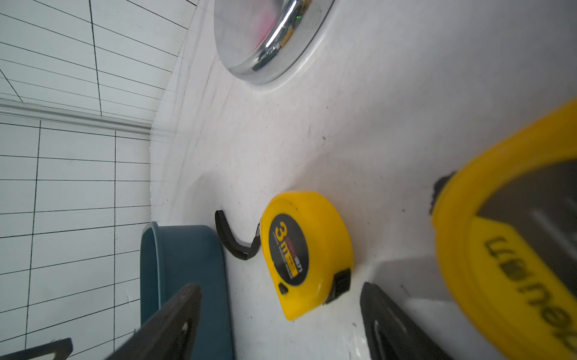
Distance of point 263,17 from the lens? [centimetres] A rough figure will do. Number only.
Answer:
13
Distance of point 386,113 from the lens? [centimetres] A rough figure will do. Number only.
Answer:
9
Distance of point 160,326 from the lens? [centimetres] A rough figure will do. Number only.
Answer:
7
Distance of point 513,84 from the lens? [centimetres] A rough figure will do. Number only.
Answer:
6
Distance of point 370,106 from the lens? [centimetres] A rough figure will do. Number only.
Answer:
10
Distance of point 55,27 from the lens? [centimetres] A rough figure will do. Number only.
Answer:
36
